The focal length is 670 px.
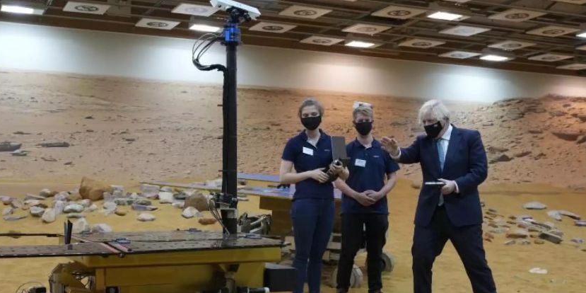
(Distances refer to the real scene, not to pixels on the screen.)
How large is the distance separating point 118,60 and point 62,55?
0.81 m

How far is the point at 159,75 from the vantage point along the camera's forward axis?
10.4 metres

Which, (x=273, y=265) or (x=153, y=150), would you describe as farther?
(x=153, y=150)

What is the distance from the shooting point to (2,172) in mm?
9396

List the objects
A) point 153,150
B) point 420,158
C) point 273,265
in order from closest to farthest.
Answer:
point 273,265, point 420,158, point 153,150

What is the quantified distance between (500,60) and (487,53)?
0.92 meters

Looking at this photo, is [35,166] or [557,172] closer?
[35,166]

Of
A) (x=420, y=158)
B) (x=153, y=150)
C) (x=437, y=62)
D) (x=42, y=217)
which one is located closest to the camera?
(x=420, y=158)

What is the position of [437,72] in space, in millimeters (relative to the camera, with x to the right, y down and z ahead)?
(2690, -1371, 12428)

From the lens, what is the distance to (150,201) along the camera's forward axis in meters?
9.64

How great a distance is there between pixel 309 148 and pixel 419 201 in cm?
86

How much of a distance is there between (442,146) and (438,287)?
2.48 meters

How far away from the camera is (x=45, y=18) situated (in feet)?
32.2

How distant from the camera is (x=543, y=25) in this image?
10017mm

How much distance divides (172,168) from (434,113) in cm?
723

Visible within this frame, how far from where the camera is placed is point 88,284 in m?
3.12

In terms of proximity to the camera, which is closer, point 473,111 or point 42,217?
point 42,217

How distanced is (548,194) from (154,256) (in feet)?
38.5

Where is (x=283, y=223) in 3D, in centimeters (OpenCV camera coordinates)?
(-9, 73, 628)

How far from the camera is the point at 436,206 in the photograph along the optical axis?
12.5 ft

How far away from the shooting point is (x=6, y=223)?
27.4ft

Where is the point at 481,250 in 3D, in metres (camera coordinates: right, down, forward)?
(1.05, 0.58, 3.73)

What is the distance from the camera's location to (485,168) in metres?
3.75
